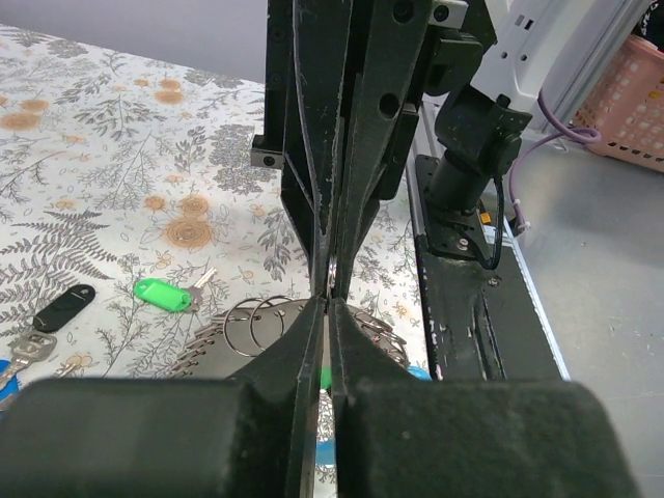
In this image, which is closer: pixel (x=242, y=115) or pixel (x=163, y=212)?
Options: pixel (x=242, y=115) | pixel (x=163, y=212)
Answer: pixel (x=163, y=212)
I want to know how far pixel (x=156, y=310) is from pixel (x=163, y=212).
Options: 5.9 cm | 12.1 cm | 2.9 cm
Answer: 12.1 cm
please estimate depth for pixel (x=156, y=310)
Options: 48.6 cm | 32.4 cm
Answer: 32.4 cm
how far apart pixel (x=242, y=115) and pixel (x=382, y=57)
Options: 25.2 cm | 47.2 cm | 88.2 cm | 164.9 cm
Answer: 47.2 cm
